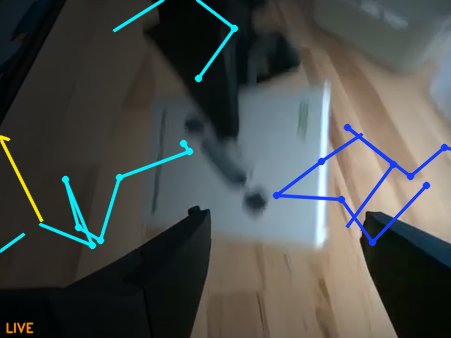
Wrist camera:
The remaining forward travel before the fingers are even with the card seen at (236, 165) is 63 millimetres.
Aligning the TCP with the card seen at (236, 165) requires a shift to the left.
